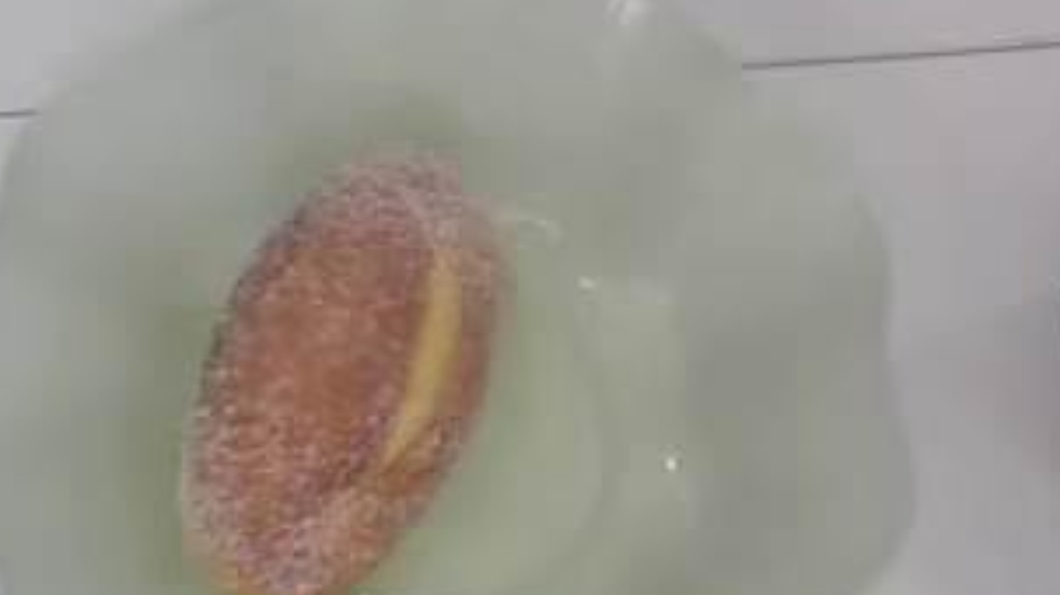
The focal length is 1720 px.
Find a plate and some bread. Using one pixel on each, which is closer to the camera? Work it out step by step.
Plate: at (750, 407), depth ≈ 42.5 cm
Bread: at (337, 376), depth ≈ 38.1 cm
Comparison: 38.1 < 42.5
Answer: bread
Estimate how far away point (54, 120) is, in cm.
39.5
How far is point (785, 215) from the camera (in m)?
0.414
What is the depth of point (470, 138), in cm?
44.1
